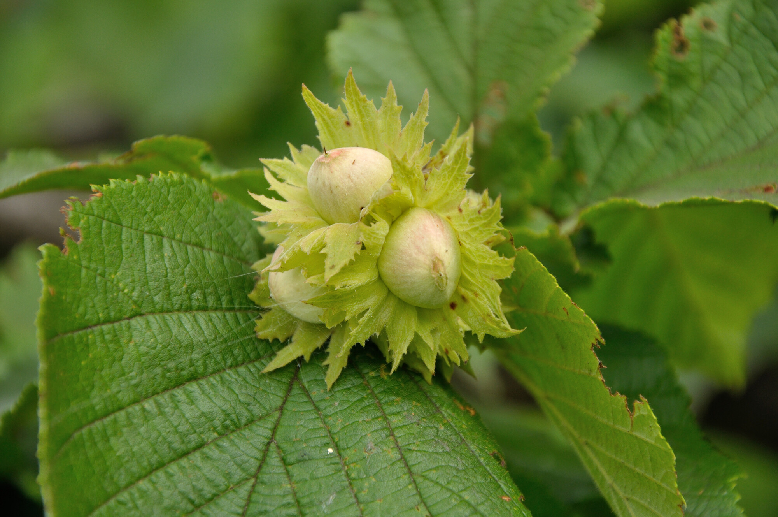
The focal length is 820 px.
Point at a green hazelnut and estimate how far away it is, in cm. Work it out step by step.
Location: (421, 258)
Opposite edges: (415, 206), (425, 307)
Size in pixels = √((425 − 415)² + (307 − 206)²) = 101 px
Actual size ≈ 1.7 cm
Depth = focal length × actual size ÷ size in pixels = 820 × 1.7 ÷ 101 = 13.8 cm
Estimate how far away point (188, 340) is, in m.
0.144
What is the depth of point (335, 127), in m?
0.149
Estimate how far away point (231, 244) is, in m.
0.157
